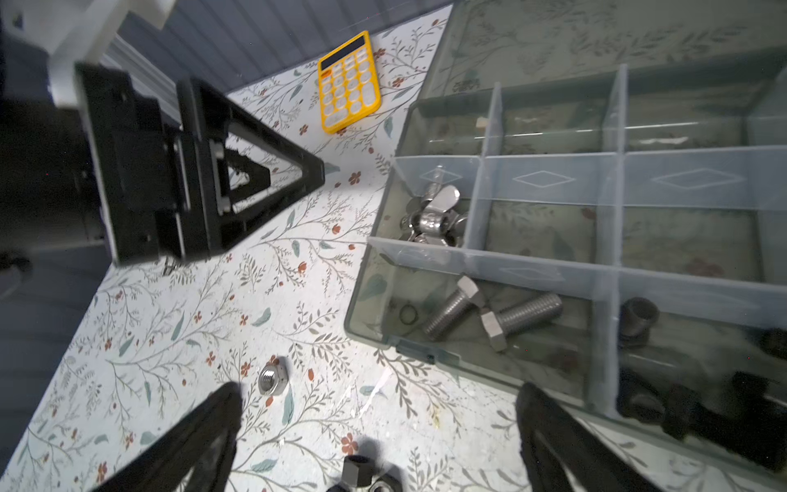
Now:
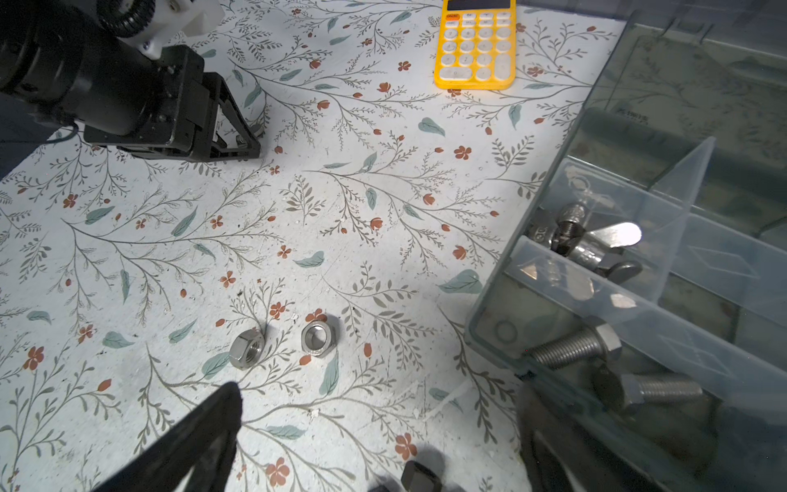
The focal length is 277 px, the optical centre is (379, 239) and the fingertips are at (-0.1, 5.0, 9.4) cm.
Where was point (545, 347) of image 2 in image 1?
[434, 315]
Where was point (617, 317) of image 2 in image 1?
[469, 267]
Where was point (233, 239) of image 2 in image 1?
[210, 325]
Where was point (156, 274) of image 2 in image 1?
[166, 375]
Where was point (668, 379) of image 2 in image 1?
[532, 304]
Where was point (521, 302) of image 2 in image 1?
[415, 285]
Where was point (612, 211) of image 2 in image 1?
[453, 177]
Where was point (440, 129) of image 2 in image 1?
[335, 167]
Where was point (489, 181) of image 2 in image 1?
[378, 192]
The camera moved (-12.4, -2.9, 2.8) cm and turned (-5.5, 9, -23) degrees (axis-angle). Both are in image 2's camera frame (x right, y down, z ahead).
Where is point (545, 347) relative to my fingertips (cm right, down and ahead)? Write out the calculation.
Same point in image 1: (434, 315)
Lens distortion: small
Corrected for the turn = (434, 315) rotated by (5.5, -9, 23) degrees = (363, 293)
Disparity in x = 363 - 545 = -182 px
Pixels from centre = 363 - 379 = -16 px
Depth = (focal length * move right - pixels from centre * move ahead) / disparity = (277 * (-12.4) - (-16) * 2.8) / (-182) = (-3434.8 - (-44.8)) / (-182) = -3390 / (-182) = 18.6 cm
Right of the camera ~ 11.2 cm
Down from the camera ~ 6.8 cm
From the fingertips = (right, down, depth) - fingertips = (11.2, 6.8, 18.6) - (-0.1, 5.0, 9.4) = (11.3, 1.8, 9.2) cm
Between the fingers? no
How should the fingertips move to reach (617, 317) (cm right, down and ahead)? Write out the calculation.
Same point in image 1: (469, 267)
Lens distortion: small
Corrected for the turn = (469, 267) rotated by (5.5, -9, 23) degrees = (411, 264)
Disparity in x = 411 - 617 = -206 px
Pixels from centre = 411 - 379 = 32 px
Depth = (focal length * move right - pixels from centre * move ahead) / disparity = (277 * (-12.4) - 32 * 2.8) / (-206) = (-3434.8 - 89.6) / (-206) = -3524.4 / (-206) = 17.1 cm
Right of the camera ~ 14.8 cm
Down from the camera ~ 4.5 cm
From the fingertips = (right, down, depth) - fingertips = (14.8, 4.5, 17.1) - (-0.1, 5.0, 9.4) = (14.9, -0.5, 7.7) cm
Between the fingers? no
